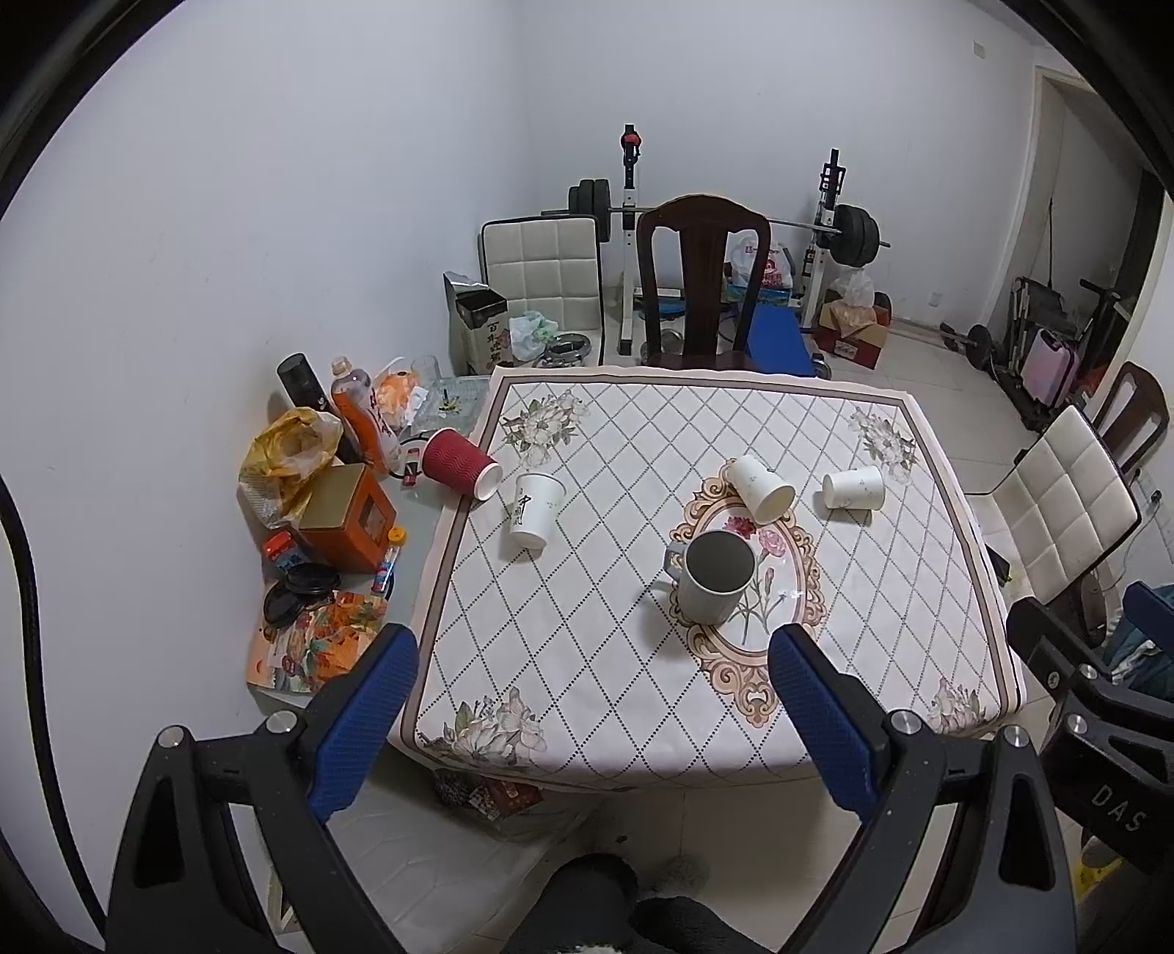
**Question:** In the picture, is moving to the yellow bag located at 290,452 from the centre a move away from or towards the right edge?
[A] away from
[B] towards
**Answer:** A

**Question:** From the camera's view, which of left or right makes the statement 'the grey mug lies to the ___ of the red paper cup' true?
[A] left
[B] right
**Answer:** B

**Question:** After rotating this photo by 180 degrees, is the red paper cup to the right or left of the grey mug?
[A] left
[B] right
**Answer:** B

